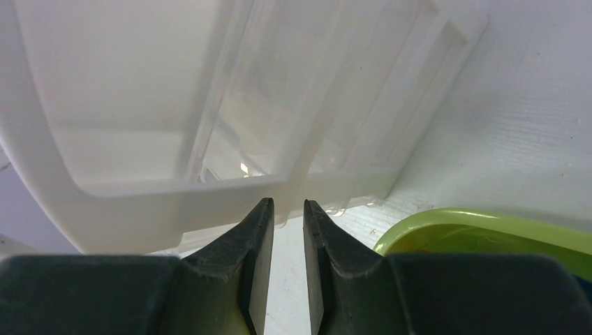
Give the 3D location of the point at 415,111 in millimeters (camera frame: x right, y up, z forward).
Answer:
(92, 42, 228)

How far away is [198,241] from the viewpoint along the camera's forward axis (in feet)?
0.434

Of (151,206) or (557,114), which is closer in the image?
(151,206)

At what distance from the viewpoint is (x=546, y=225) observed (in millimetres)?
139

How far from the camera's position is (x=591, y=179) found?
18.4 cm

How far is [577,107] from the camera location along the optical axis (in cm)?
18.8

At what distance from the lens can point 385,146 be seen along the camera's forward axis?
222 millimetres

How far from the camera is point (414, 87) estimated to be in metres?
0.203

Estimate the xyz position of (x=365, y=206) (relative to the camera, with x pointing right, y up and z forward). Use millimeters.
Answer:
(68, -37, 289)

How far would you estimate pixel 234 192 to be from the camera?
131mm

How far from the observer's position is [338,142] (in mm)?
175

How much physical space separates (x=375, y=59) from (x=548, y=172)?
14.6 cm

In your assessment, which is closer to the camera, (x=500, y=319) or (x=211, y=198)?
(x=500, y=319)

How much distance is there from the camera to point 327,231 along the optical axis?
0.100 m

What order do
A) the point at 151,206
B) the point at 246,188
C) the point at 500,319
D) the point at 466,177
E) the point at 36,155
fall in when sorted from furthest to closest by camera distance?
the point at 466,177 > the point at 246,188 > the point at 151,206 > the point at 36,155 > the point at 500,319

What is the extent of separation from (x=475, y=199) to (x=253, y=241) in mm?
201

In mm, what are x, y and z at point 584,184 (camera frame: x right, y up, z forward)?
(181, -11, 186)

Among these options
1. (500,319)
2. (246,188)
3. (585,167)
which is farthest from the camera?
(585,167)

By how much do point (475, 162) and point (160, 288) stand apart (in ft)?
0.806

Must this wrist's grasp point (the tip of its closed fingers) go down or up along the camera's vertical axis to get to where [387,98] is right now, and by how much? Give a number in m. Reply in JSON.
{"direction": "up", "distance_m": 0.061}

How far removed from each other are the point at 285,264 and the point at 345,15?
11.93 inches

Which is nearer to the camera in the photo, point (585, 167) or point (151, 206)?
point (151, 206)

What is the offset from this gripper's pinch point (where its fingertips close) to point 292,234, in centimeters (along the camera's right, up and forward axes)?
(0.1, -6.1, 20.8)

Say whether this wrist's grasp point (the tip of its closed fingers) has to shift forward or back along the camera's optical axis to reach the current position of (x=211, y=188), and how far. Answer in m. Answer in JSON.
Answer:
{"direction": "back", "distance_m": 0.029}

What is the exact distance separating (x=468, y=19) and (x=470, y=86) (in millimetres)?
51

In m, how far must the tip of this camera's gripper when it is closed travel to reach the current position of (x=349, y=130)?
0.060

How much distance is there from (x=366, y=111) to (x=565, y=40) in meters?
0.139
